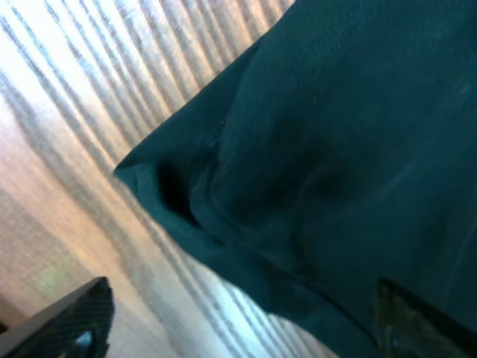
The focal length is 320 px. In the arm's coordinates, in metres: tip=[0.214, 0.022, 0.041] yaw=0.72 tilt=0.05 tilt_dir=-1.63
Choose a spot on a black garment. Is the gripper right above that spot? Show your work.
Black garment: at (354, 165)
Spot straight below the gripper: (246, 204)
Offset right in the image ≈ 0.045 m
Offset up in the image ≈ 0.018 m
Image right, in the arm's axes = (cos(yaw), sin(yaw)) = (cos(0.72), sin(0.72)) = (0.752, 0.659)
Image up, in the arm's axes = (-sin(yaw), cos(yaw)) = (-0.659, 0.752)
Move = offset right · image right + offset up · image up = 0.045 · (0.752, 0.659) + 0.018 · (-0.659, 0.752) = (0.022, 0.043) m
Goal = tip + move = (0.214, 0.022) + (0.022, 0.043) = (0.236, 0.065) m
Length of the move = √(0.022² + 0.043²) = 0.048 m
Lined up (within 0.02 m)? 0.048 ≥ 0.02, so no
